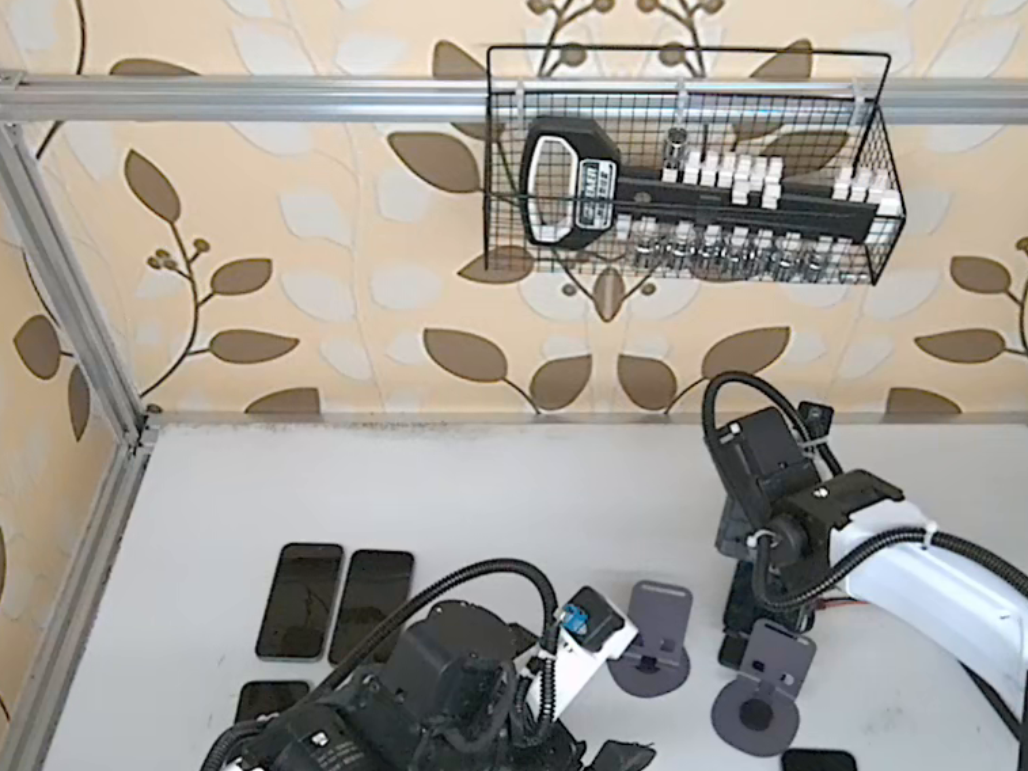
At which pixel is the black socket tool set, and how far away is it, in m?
(577, 190), 0.862 m
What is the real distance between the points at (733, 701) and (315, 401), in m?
0.634
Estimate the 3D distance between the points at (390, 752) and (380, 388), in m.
0.736
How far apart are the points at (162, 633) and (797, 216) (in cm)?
74.3
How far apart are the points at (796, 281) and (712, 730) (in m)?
0.431
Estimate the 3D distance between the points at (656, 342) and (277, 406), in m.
0.477
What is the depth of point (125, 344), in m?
1.197
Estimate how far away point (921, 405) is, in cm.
124.8
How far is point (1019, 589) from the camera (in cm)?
57.3
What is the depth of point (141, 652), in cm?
103.4
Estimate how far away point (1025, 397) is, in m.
1.242
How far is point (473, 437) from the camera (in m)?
1.222
